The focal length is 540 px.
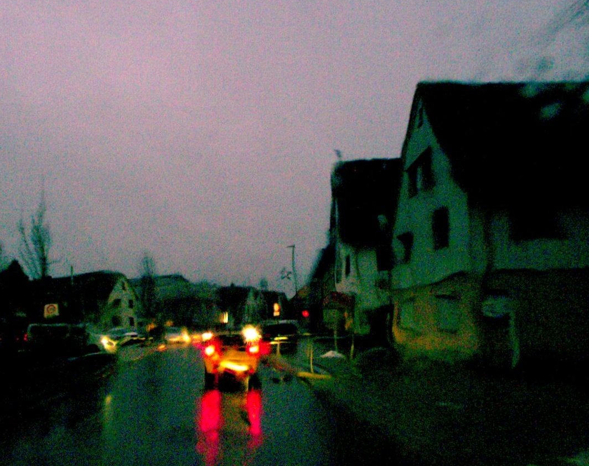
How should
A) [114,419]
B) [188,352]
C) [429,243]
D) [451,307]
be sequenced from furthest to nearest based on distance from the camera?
[429,243], [451,307], [188,352], [114,419]

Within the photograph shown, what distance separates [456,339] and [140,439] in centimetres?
1294

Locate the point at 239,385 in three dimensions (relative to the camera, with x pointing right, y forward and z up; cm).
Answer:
(-149, 1415, -407)

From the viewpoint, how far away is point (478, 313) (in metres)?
16.4

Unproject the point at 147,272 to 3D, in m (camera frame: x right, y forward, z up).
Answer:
(-12.13, 43.26, -3.14)

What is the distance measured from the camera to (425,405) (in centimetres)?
958

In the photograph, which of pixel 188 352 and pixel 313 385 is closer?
pixel 313 385

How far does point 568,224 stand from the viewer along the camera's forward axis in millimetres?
17078

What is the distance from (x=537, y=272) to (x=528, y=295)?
69 cm

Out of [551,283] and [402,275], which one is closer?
[551,283]

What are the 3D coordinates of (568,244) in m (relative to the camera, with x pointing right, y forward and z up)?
(7.94, 16.96, -0.43)

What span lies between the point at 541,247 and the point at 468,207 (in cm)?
245

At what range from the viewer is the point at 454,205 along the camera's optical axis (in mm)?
17759

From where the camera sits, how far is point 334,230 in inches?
1434

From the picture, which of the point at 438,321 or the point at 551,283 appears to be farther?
the point at 438,321

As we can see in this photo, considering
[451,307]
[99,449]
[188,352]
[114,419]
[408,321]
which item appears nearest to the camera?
[99,449]

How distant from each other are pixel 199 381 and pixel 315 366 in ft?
15.5

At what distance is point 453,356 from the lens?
1777 centimetres

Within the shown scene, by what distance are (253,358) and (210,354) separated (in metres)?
1.20

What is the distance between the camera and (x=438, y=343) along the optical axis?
19.1 metres

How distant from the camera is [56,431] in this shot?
748 cm

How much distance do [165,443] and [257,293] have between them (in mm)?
51521

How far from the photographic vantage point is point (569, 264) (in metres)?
16.9
